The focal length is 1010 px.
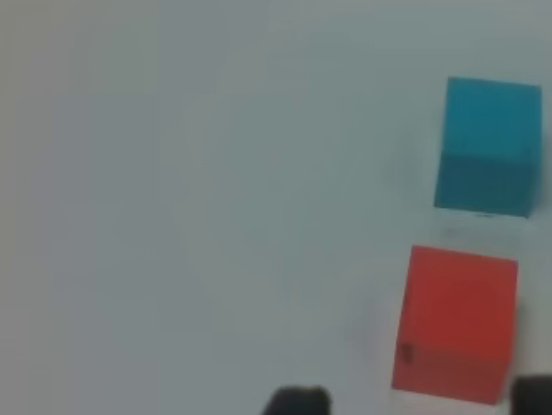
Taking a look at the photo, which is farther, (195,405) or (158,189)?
(158,189)

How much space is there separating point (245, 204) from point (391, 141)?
2.81 inches

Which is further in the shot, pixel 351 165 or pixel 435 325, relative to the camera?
pixel 351 165

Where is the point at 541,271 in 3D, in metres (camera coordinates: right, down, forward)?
(0.106, 0.026, 0.399)

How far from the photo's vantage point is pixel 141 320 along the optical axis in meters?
0.395

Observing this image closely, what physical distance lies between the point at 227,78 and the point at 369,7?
3.28 inches

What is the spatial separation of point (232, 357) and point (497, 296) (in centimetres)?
10.2

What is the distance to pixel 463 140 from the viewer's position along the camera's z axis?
0.396m

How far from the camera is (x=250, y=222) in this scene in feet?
1.382

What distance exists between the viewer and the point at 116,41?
0.491 meters

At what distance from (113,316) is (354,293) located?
0.093 m

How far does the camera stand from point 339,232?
416 millimetres

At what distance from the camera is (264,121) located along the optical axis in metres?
0.455

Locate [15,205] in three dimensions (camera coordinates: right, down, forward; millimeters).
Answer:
(-107, -1, 433)

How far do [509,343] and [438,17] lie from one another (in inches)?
7.96

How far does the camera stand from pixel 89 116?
0.462 metres

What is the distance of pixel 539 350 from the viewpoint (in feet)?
1.240

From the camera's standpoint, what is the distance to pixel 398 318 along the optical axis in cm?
39.0

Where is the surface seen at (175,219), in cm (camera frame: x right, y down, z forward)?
(-4.1, 0.5, 42.4)

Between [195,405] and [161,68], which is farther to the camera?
[161,68]

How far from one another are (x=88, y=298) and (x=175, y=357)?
45 millimetres
